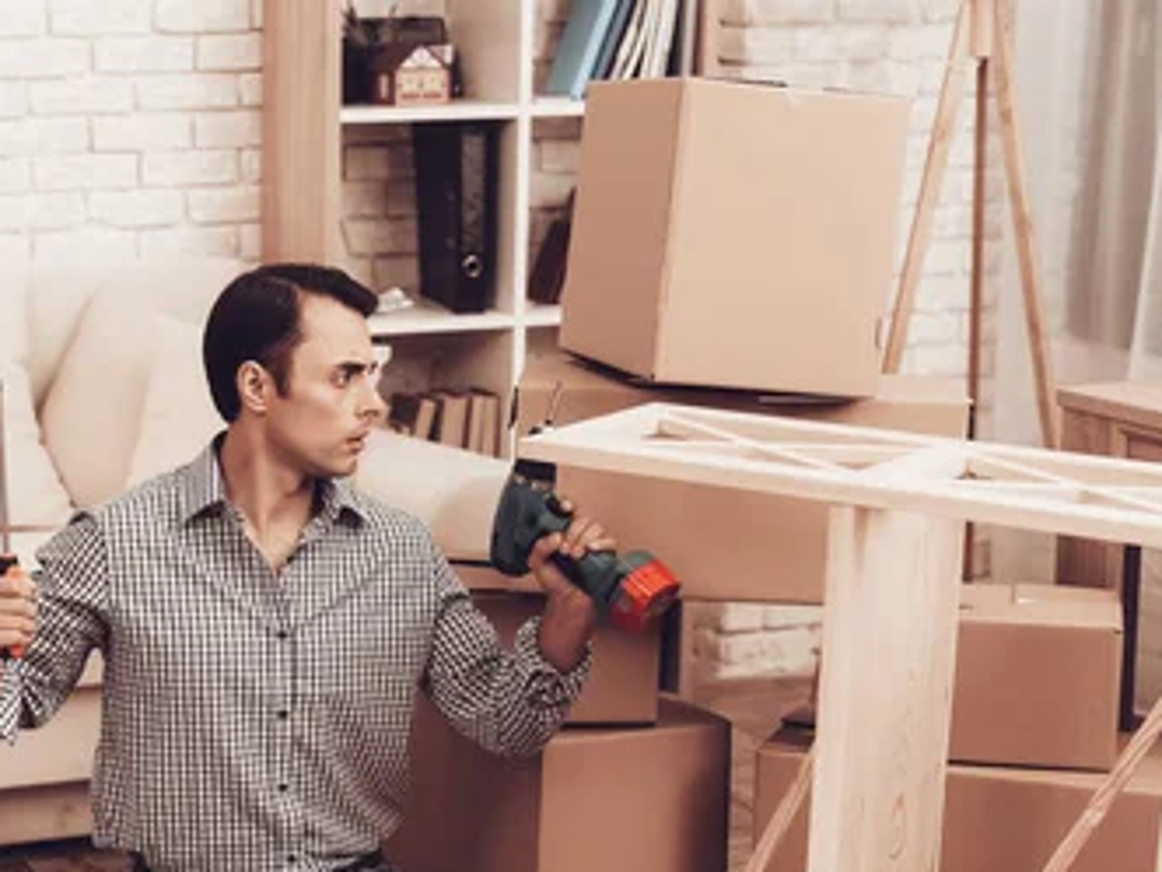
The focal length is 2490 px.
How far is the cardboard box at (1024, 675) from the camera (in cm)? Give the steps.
Opposite edges: (1035, 584), (1035, 769)
Real size: about 20.8 cm
Size in pixels = 769 - 584 = 185 px
Depth = focal length * real size / size in pixels = 2490 * 20.8 / 185 = 280.0 cm
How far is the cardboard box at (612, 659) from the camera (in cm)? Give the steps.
Opposite edges: (454, 571), (661, 653)
Real size: about 26.2 cm
Size in pixels = sqrt((661 - 454)^2 + (653 - 571)^2) = 223 px
Depth = focal length * real size / size in pixels = 2490 * 26.2 / 223 = 292.5 cm
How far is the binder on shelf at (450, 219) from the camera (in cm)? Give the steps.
Opposite edges: (455, 123), (455, 312)
Real size: about 32.3 cm
Size in pixels = 312 - 123 = 189 px
Depth = focal length * real size / size in pixels = 2490 * 32.3 / 189 = 425.5 cm
